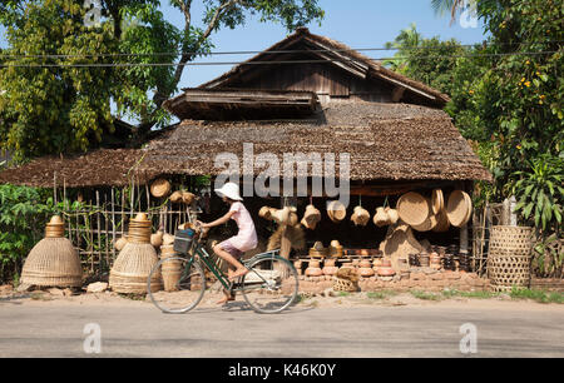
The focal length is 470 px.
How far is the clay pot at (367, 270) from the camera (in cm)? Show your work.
Edges: (357, 271), (374, 271)
Real size ≈ 32.6 cm
Apparent size = 374 - 357 = 17 px
Depth = focal length · real size / apparent size = 470 · 32.6 / 17 = 901.3 cm
